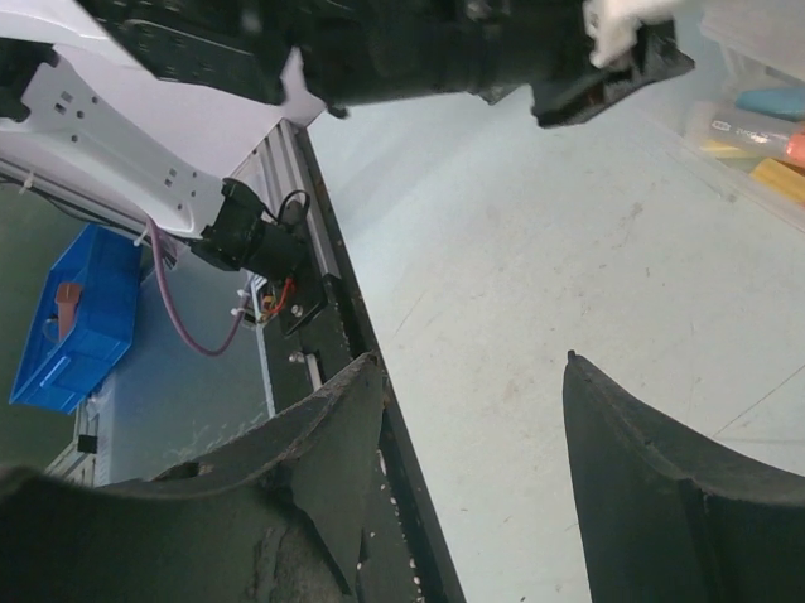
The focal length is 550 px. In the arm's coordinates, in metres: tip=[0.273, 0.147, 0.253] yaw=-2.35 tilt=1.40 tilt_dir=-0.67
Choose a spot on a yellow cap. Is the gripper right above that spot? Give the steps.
Yellow cap: at (772, 173)
Spot straight below the gripper: (698, 483)
Gap right in the image ≈ 0.087 m
Gap up in the image ≈ 0.180 m
Image right, in the arm's axes = (cos(yaw), sin(yaw)) = (cos(-2.35), sin(-2.35)) = (-0.703, -0.711)
Image up, in the arm's axes = (-sin(yaw), cos(yaw)) = (0.711, -0.703)
Move = gap right * image right + gap up * image up = 0.087 * (-0.703, -0.711) + 0.180 * (0.711, -0.703) = (0.067, -0.188) m
Target = tip + move = (0.273, 0.147) + (0.067, -0.188) = (0.340, -0.041) m
Length of the move = sqrt(0.067^2 + (-0.188)^2) = 0.200 m
Lined up (within 0.02 m)? 0.200 >= 0.02, so no
